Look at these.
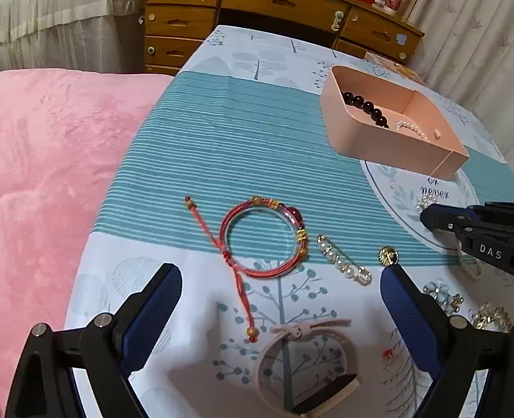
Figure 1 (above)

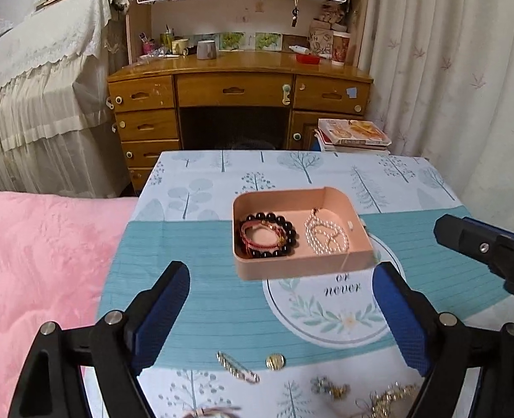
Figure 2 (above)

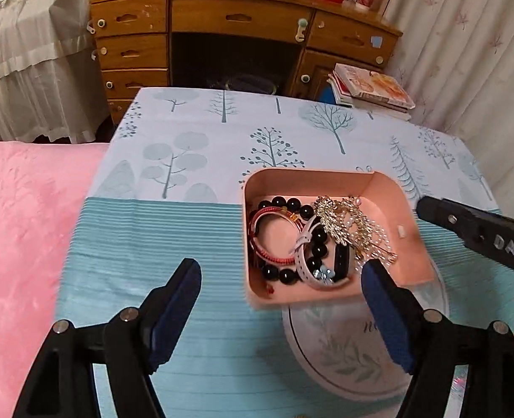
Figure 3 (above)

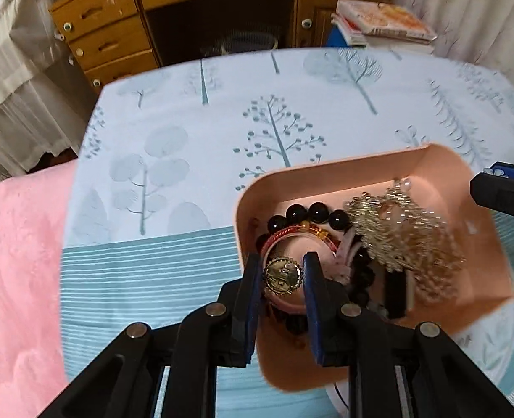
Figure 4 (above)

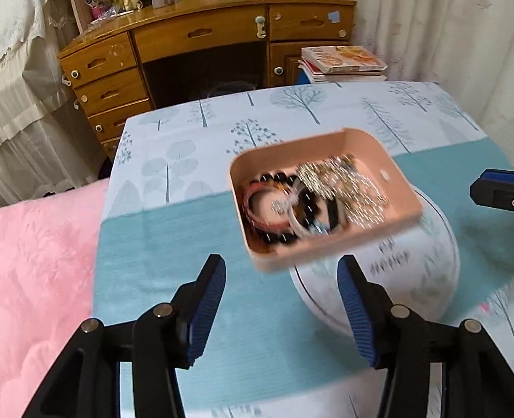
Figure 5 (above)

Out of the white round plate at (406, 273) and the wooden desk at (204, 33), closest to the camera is the white round plate.
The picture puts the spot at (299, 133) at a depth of 35.3 cm.
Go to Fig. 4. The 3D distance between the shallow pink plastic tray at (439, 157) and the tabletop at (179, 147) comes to 22.2 cm.
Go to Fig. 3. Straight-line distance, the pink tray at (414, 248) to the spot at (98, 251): 32.3 cm.
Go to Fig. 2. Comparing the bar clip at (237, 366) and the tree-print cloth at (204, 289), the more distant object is the tree-print cloth.
